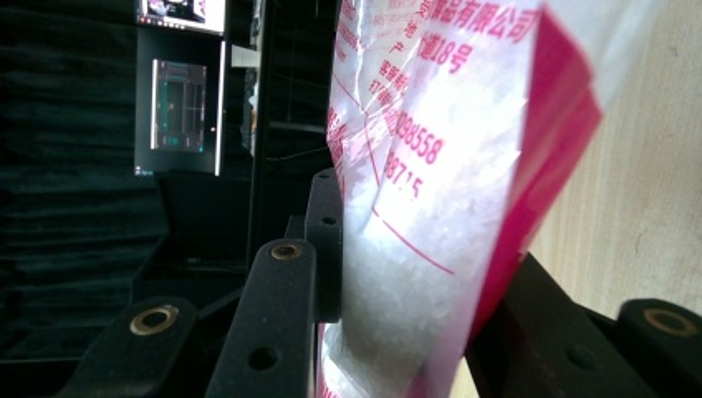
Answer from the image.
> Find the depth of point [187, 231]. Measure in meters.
1.53m
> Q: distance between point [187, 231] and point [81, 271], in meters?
1.06m
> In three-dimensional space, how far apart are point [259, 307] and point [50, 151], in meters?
2.44m
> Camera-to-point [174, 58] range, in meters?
1.55m
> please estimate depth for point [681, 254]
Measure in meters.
0.15m
